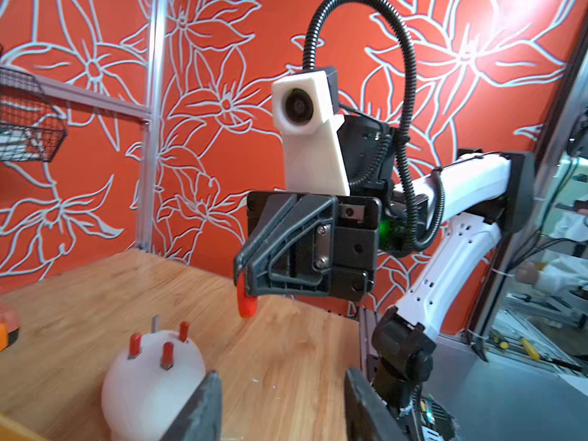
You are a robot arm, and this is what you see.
what is distance of the white dome located at (x=149, y=382) to the camera
Around 299 mm

Quick one: lateral offset from the jaws to the white dome located at (x=149, y=382)?
146 mm to the left

Which way, up or down in its own camera frame, should the end effector shift to point directly at the white dome located at (x=149, y=382)?
Down

